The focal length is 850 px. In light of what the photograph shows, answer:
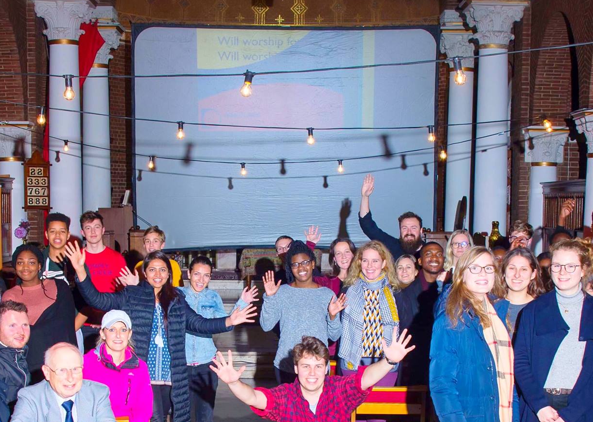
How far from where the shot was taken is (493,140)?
13.5 meters

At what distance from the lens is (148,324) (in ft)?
17.1

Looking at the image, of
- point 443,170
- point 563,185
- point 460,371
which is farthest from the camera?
point 443,170

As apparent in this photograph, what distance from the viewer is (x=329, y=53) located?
16754 millimetres

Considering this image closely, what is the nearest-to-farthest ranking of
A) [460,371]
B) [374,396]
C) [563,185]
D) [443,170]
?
[460,371]
[374,396]
[563,185]
[443,170]

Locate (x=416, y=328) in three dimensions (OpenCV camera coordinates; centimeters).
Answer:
(83, 82, 586)

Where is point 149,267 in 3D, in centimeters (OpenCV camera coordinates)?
(-90, 35, 527)

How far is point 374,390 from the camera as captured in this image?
477 centimetres

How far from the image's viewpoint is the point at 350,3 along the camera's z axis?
1723cm

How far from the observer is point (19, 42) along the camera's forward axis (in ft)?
46.1

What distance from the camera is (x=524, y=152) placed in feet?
45.6

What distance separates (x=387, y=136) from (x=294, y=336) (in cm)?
1150

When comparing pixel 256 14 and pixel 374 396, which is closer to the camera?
pixel 374 396

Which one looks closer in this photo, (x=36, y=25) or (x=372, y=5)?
(x=36, y=25)

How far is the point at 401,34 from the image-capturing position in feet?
53.6

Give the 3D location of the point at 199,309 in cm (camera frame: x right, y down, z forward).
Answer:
(-65, 66, 566)

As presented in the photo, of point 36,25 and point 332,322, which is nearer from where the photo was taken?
point 332,322

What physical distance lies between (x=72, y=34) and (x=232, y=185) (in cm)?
467

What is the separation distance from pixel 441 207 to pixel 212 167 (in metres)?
4.61

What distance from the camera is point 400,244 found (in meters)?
7.40

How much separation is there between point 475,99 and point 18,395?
13.7m

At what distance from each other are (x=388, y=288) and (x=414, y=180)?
11.3m

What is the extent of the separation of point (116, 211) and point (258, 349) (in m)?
5.95
